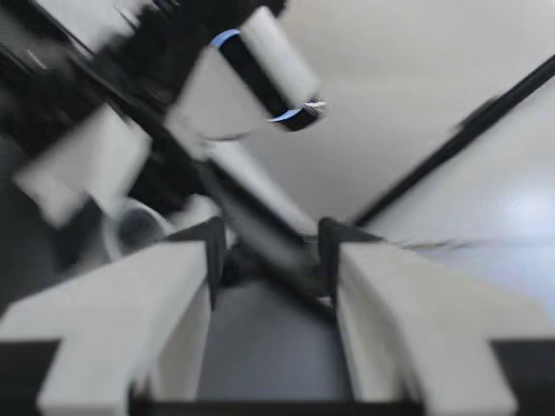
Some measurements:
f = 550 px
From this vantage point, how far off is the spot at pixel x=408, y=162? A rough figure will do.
approx. 0.81 m
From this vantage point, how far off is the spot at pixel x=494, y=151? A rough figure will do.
approx. 0.74 m
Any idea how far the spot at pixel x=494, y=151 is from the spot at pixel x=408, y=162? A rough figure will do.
approx. 0.12 m
